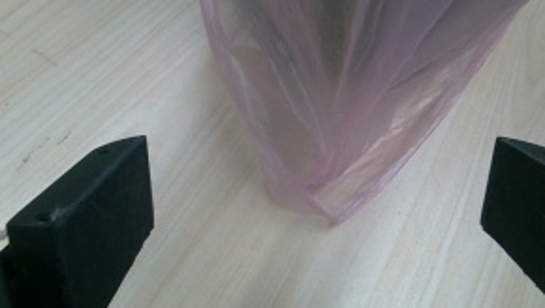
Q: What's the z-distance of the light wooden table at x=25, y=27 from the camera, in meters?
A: 0.243 meters.
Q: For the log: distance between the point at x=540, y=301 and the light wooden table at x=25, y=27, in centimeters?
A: 32.4 centimeters.
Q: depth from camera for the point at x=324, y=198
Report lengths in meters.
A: 0.214 meters.
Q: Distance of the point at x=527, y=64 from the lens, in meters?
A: 0.276 meters.
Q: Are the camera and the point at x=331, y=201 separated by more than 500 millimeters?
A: No.
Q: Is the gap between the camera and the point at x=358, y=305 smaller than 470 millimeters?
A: Yes.
